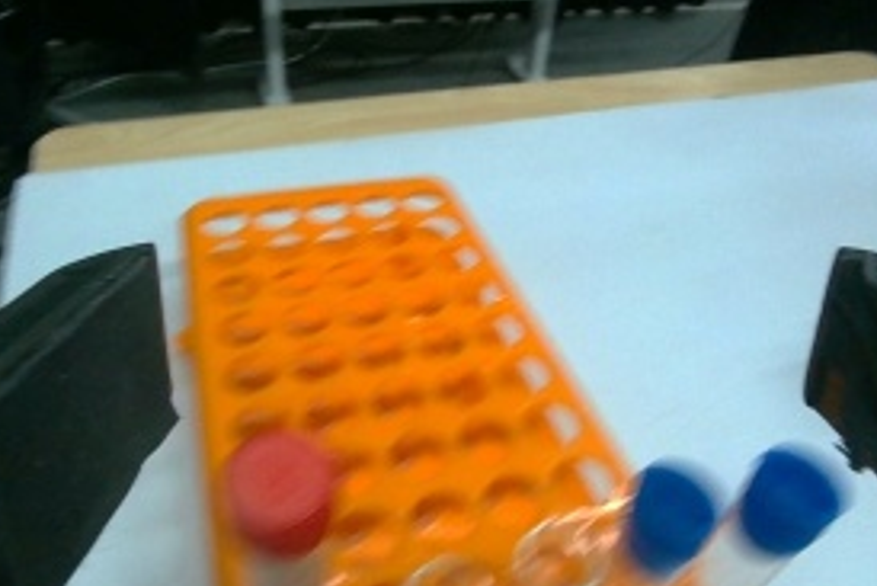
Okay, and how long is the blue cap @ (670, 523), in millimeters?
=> Maybe 21 mm.
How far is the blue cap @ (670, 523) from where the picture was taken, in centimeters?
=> Close to 12.8 cm.
